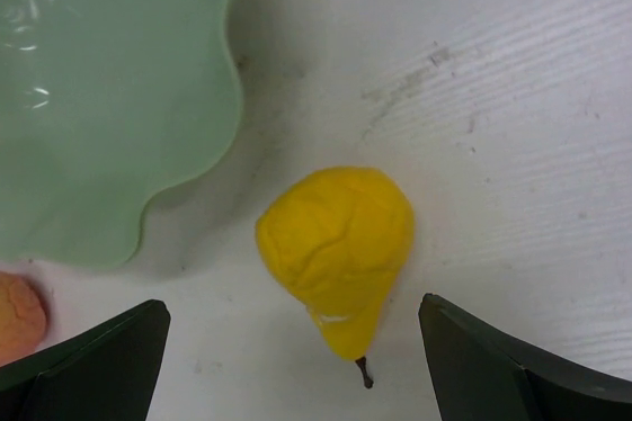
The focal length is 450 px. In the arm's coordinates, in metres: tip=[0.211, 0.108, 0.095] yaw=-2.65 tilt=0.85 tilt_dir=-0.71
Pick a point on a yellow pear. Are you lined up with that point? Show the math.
Yellow pear: pixel (337, 252)
Where the gripper would land if lowered straight down: (319, 294)
Gap right in the image: about 0.008 m
Gap up in the image: about 0.017 m
Image right, in the arm's axes = (cos(yaw), sin(yaw)) = (cos(-2.65), sin(-2.65)) = (-0.882, -0.472)
Image up, in the arm's axes = (-sin(yaw), cos(yaw)) = (0.472, -0.882)
Move = gap right * image right + gap up * image up = 0.008 * (-0.882, -0.472) + 0.017 * (0.472, -0.882) = (0.001, -0.019) m
New position = tip + move = (0.211, 0.108) + (0.001, -0.019) = (0.212, 0.089) m
Length of the move = sqrt(0.001^2 + (-0.019)^2) = 0.019 m
Lined up (within 0.02 m)? 0.019 < 0.02, so yes
